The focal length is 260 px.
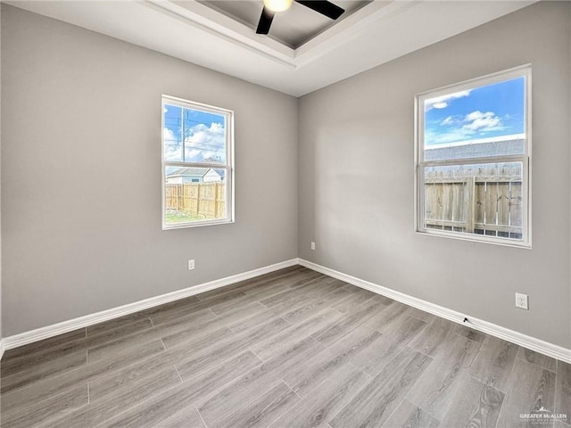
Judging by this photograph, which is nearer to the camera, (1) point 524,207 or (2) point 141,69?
(1) point 524,207

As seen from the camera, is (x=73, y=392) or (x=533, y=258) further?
(x=533, y=258)

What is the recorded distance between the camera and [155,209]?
9.05 ft

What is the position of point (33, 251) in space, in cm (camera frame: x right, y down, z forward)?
(-212, 31, 215)

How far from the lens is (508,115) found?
7.18 ft

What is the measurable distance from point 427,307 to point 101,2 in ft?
13.1

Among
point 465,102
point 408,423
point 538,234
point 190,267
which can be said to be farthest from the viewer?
point 190,267

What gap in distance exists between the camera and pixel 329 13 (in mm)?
1972

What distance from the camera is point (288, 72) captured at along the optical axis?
125 inches

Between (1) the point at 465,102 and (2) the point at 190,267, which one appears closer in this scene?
(1) the point at 465,102

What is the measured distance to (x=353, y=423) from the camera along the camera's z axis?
1431 mm

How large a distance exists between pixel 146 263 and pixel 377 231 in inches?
105

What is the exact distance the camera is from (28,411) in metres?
1.49

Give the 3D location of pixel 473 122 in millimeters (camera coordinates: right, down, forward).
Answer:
(1766, -860, 2404)

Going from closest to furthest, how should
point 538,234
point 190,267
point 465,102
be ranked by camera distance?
point 538,234 → point 465,102 → point 190,267

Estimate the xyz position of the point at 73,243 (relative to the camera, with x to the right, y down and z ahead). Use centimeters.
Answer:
(-192, 27, 232)

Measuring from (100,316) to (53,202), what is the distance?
1.14m

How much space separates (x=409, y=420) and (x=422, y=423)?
0.22 ft

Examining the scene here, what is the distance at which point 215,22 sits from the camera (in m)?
2.31

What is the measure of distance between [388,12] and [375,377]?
286 cm

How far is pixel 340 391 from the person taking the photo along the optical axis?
1.64 metres

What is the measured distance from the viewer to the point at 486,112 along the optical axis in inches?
91.1

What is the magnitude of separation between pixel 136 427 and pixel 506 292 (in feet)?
9.43
